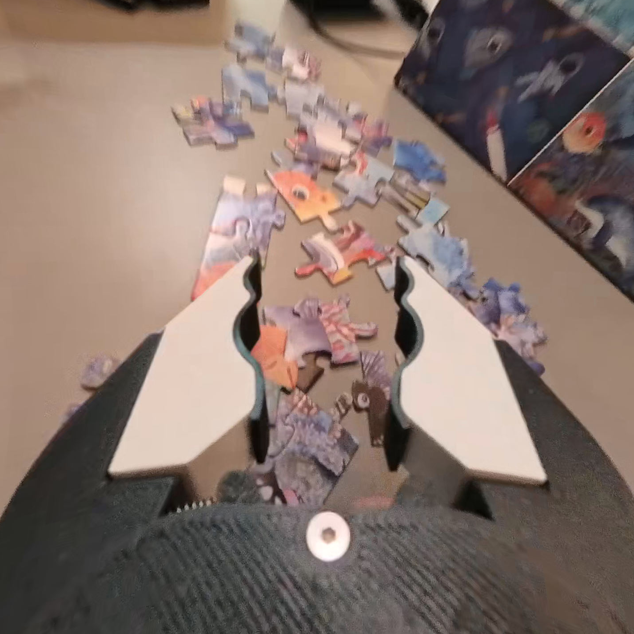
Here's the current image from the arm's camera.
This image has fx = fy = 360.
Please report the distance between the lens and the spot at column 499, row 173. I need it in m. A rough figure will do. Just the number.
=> 0.30
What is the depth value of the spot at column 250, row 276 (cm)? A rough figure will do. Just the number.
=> 12
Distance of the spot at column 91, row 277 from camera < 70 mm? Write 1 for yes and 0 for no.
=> 0
